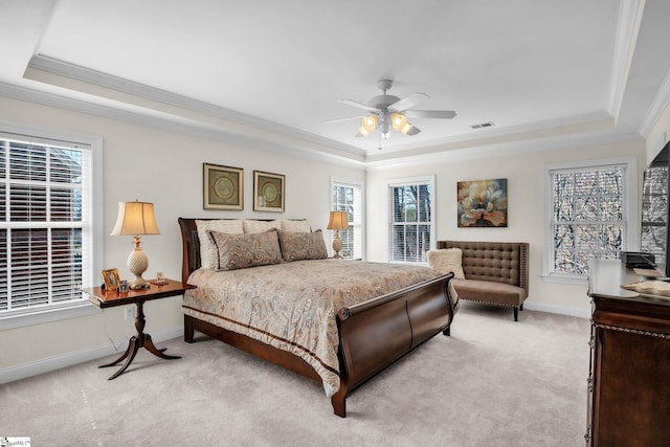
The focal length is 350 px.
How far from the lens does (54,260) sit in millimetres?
3100

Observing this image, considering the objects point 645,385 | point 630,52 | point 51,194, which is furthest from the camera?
point 51,194

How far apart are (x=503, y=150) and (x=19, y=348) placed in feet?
19.6

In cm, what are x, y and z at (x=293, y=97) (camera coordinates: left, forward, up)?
(44, 366, 132)

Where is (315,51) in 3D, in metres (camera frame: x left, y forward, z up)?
(0.15, 2.67, 1.32)

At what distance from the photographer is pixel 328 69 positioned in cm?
297

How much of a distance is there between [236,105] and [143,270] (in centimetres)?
201

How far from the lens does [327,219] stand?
5852mm

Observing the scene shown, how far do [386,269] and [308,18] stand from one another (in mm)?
2234

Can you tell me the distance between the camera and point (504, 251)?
504 centimetres

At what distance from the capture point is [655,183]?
2.48 m

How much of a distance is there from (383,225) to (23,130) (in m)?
5.15

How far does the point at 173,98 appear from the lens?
3557mm

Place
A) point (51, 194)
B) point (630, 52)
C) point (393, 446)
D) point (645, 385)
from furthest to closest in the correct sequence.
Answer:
point (51, 194) > point (630, 52) > point (393, 446) > point (645, 385)

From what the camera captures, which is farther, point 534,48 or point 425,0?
point 534,48

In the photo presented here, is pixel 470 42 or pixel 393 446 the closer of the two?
pixel 393 446

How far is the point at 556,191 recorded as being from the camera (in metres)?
4.86

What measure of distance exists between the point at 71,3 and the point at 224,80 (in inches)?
49.5

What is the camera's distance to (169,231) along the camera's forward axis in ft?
12.6

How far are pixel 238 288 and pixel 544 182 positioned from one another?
4354mm

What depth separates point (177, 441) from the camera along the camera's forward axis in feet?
6.63

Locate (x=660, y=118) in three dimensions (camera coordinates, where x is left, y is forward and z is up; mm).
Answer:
(-3127, 3340, 1007)

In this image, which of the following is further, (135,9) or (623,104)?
(623,104)
